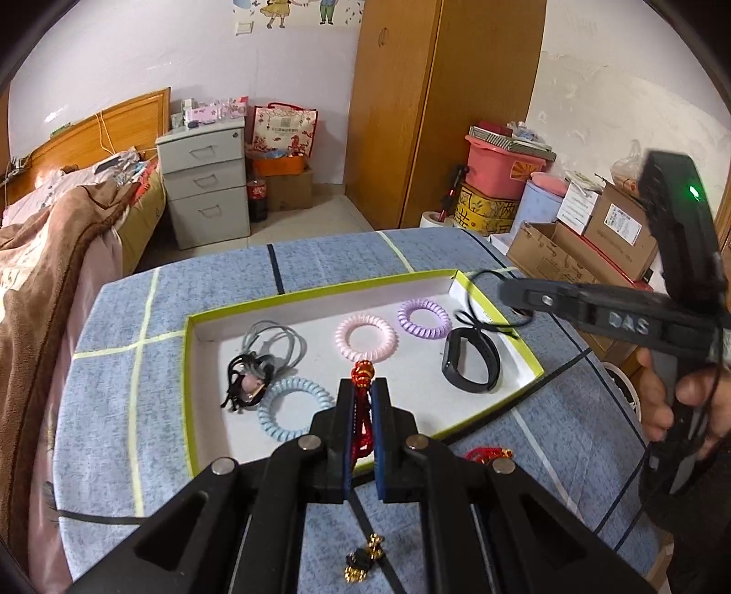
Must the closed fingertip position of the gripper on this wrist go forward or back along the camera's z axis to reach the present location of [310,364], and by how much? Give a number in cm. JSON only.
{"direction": "forward", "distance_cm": 9.5}

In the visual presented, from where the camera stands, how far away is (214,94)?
40.05 inches

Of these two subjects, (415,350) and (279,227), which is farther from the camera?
(279,227)

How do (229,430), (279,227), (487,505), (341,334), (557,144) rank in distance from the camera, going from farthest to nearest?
(279,227) > (557,144) > (341,334) > (229,430) > (487,505)

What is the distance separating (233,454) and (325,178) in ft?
5.835

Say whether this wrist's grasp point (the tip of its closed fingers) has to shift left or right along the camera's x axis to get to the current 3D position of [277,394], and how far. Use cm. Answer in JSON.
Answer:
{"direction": "left", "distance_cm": 6.3}

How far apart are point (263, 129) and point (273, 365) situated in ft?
4.758

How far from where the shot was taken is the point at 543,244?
23.99 inches

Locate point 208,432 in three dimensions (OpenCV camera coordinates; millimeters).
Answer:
(-109, 84, 167)

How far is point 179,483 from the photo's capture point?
13.6 centimetres

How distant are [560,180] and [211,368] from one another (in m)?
1.123

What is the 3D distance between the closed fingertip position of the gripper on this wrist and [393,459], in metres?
0.057

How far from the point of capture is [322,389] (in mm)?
204

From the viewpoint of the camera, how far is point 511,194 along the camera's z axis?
0.912m

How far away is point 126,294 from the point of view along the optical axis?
0.823ft

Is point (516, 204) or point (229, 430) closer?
point (229, 430)

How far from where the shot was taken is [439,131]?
851 millimetres

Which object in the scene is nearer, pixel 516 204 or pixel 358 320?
pixel 358 320

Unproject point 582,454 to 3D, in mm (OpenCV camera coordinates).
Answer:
(206, 131, 177)

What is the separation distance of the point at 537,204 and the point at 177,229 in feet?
4.947

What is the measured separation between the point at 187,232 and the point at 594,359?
4.828 feet

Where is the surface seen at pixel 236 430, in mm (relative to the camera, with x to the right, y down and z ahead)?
(-90, 84, 176)

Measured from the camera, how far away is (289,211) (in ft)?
4.933

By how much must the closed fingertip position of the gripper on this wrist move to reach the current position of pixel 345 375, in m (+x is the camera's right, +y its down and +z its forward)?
(-0.013, 0.014, 0.091)

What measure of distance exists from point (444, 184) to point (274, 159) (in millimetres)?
866

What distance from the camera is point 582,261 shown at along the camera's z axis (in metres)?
0.674

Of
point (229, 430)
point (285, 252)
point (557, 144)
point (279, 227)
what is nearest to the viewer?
point (229, 430)
